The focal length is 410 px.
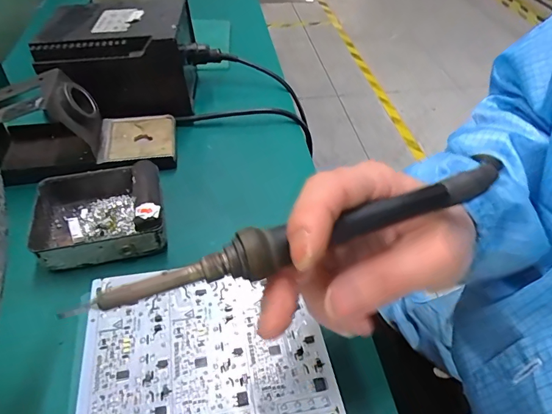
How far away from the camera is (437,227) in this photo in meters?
0.194

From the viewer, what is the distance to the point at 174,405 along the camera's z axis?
21.1 cm

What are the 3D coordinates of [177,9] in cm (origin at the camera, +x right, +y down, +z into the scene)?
(-10.2, -20.5, 42.6)

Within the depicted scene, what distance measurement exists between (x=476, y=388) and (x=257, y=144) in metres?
0.287

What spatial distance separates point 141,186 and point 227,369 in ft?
0.527

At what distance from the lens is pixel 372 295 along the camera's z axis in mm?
185

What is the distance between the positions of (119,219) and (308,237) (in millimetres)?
214

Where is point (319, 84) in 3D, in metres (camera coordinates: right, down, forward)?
(0.204, -0.571, 1.916)

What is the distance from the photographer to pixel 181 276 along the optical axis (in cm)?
16.8

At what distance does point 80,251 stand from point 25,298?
0.151 feet

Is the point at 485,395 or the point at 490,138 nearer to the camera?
the point at 485,395

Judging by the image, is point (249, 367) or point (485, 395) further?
point (485, 395)

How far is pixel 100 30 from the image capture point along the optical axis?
1.299 feet

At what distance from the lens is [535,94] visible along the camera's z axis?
0.307 m

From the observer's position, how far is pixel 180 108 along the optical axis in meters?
0.420

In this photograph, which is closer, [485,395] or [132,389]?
[132,389]

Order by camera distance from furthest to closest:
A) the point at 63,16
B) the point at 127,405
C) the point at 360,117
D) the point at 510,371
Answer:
the point at 360,117
the point at 63,16
the point at 510,371
the point at 127,405

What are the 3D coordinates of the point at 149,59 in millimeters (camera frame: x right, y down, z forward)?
(-119, -138, 382)

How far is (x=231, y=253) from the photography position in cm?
17.1

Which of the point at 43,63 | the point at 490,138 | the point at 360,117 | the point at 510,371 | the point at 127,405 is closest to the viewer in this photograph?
the point at 127,405

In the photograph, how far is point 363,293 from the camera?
0.607 ft

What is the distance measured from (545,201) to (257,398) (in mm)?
226

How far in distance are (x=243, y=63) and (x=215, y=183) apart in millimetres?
164
